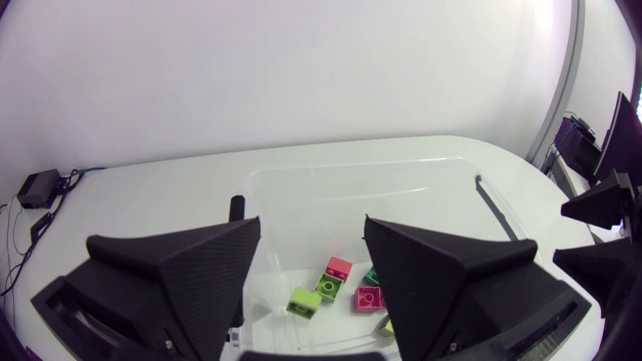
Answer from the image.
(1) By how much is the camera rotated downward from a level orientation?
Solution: about 43°
